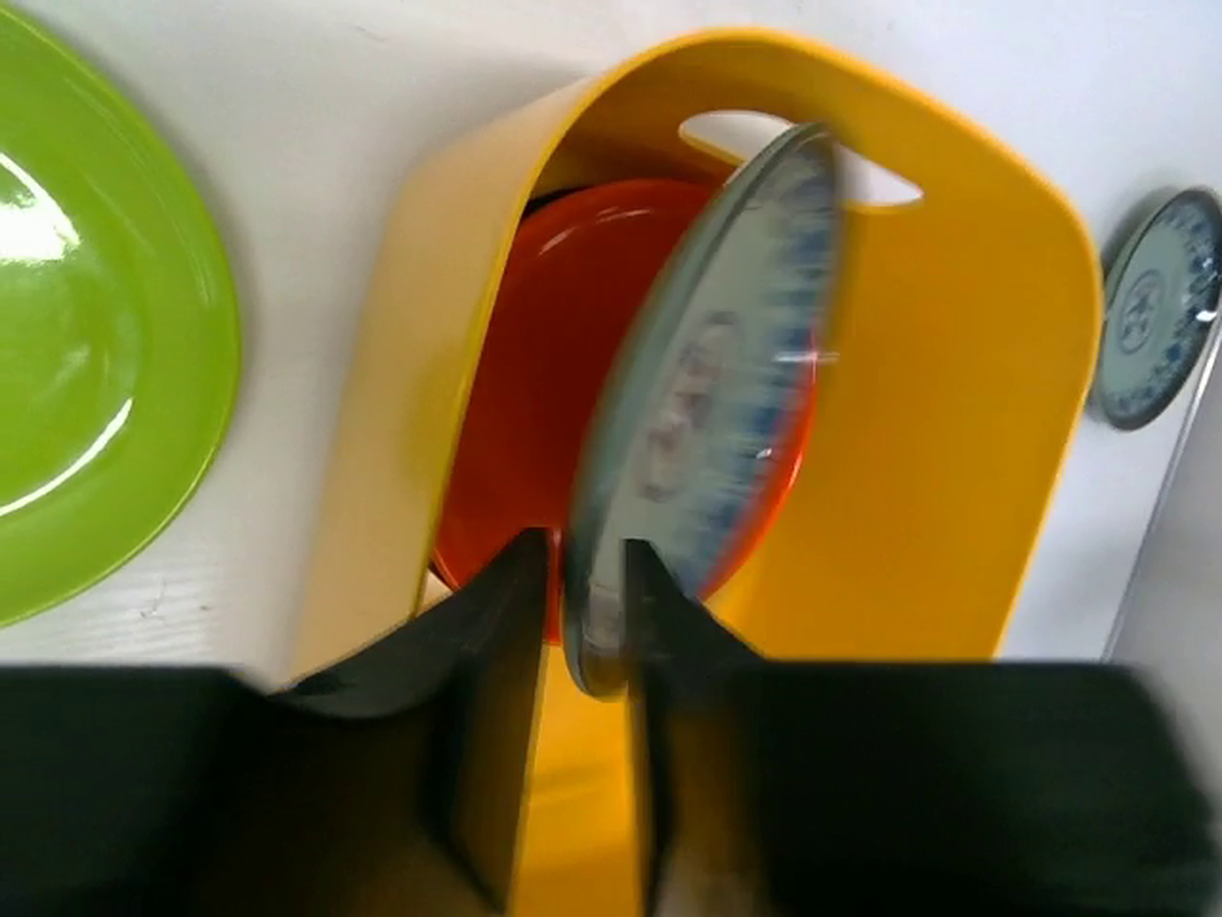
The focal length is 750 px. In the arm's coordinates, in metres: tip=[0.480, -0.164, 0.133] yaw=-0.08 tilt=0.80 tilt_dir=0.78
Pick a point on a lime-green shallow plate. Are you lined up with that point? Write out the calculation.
Lime-green shallow plate: pixel (121, 362)
Going straight down, the gripper lands at: (580, 549)
Gap right in the image ≈ -0.071 m
Gap up in the image ≈ 0.028 m
Image right, in the arm's axes = (cos(yaw), sin(yaw)) = (cos(-0.08), sin(-0.08)) = (0.997, -0.080)
Image up, in the arm's axes = (-sin(yaw), cos(yaw)) = (0.080, 0.997)
Move = gap right × image right + gap up × image up = -0.071 × (0.997, -0.080) + 0.028 × (0.080, 0.997) = (-0.069, 0.034) m
Target = tip + move = (0.480, -0.164) + (-0.069, 0.034) = (0.411, -0.130) m
Distance to move = √((-0.069)² + 0.034²) = 0.077 m
Lined up (within 0.02 m)? 0.077 ≥ 0.02, so no
